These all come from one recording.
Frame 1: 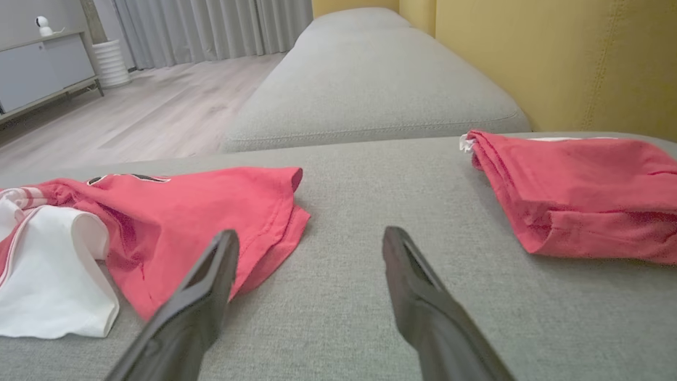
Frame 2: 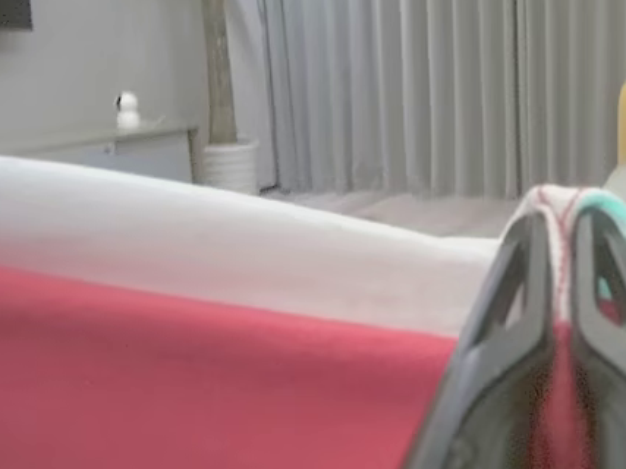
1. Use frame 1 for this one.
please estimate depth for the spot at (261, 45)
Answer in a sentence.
Looking through the camera, the spot at (261, 45) is about 366.7 cm away.
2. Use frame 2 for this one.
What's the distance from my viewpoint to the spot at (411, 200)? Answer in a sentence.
The camera is separated from the spot at (411, 200) by 389.9 cm.
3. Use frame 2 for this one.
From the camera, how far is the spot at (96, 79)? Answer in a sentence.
The distance from the camera to the spot at (96, 79) is 328.9 cm.
